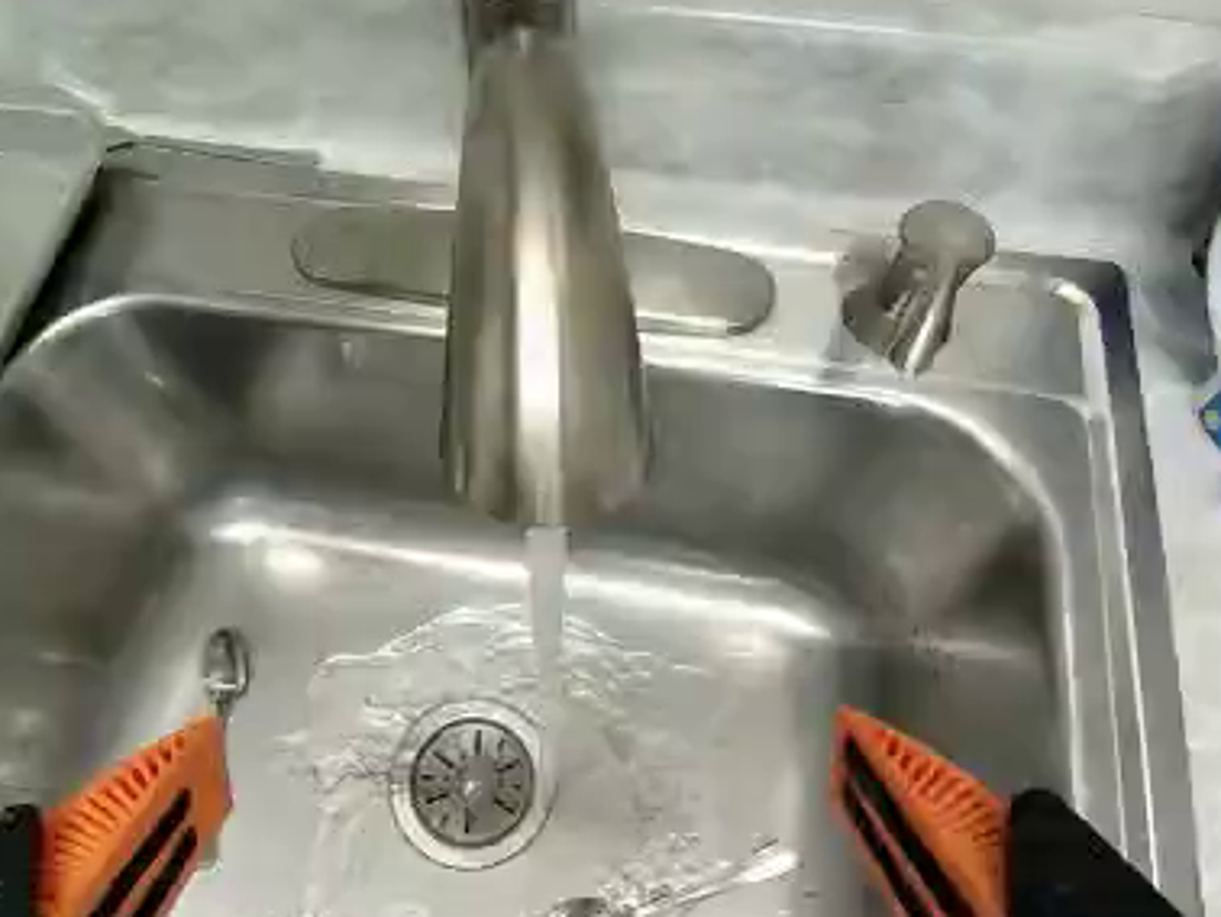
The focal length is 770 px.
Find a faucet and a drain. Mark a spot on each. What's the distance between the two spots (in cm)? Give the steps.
Faucet: at (541, 327), depth: about 16.7 cm
Drain: at (469, 779), depth: about 51.8 cm
Difference across the image: about 20.5 cm
Depth difference = 51.8 - 16.7 = 35.1 cm
Distance = sqrt(difference across the image^2 + depth difference^2) = sqrt(20.5^2 + 35.1^2) = 40.6 cm
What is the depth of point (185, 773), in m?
0.160
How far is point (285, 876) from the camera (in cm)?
50.4
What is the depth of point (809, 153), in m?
0.399
